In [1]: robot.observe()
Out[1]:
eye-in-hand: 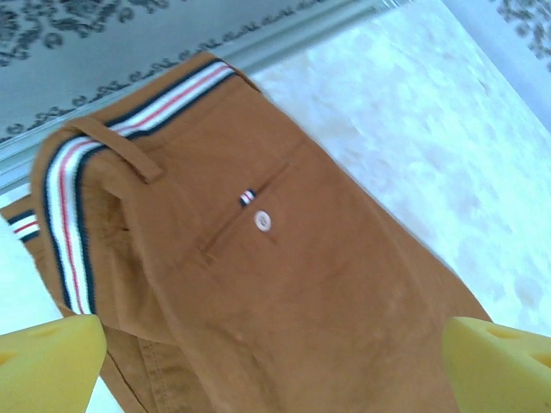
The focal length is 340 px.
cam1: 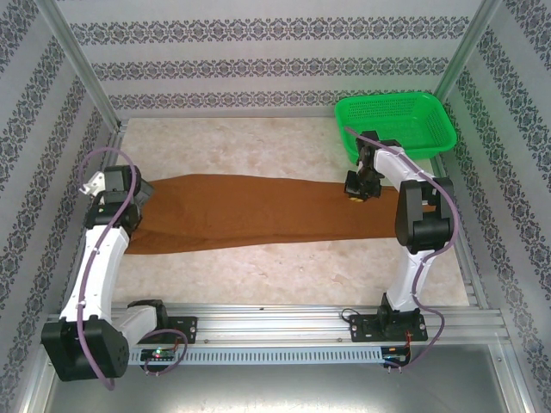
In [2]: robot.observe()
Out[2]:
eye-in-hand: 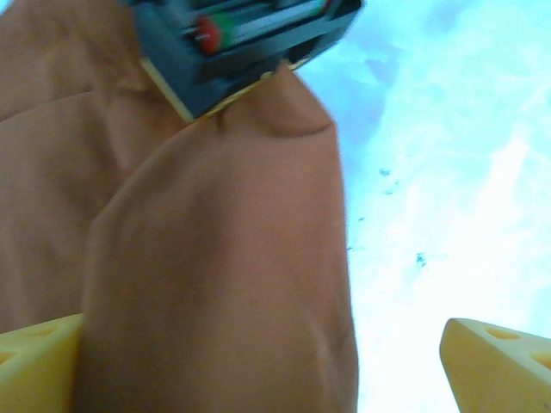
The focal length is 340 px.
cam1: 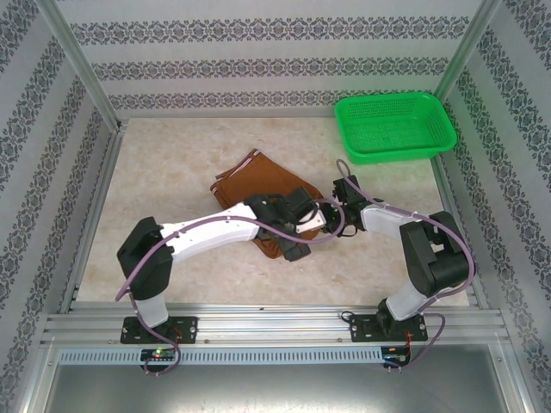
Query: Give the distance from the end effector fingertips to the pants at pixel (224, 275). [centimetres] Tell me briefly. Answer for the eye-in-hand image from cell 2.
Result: 3.8 centimeters from the fingertips.
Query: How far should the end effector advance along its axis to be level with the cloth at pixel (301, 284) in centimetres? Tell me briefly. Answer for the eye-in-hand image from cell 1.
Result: Roughly 13.3 centimeters.
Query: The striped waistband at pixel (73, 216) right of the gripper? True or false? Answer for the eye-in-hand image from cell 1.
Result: false
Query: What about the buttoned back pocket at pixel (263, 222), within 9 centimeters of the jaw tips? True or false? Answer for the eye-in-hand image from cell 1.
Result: false
